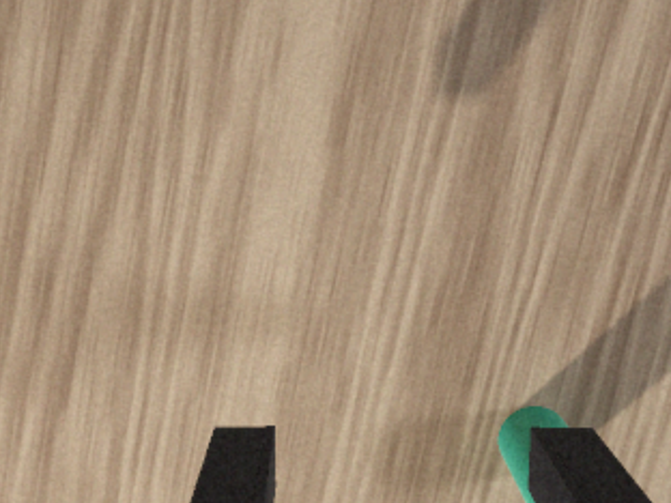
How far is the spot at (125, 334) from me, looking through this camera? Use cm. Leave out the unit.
24.5

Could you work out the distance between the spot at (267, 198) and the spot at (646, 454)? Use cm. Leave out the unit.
18.1

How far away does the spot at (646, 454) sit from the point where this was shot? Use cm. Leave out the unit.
26.5

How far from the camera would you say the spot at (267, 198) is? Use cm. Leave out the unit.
23.3

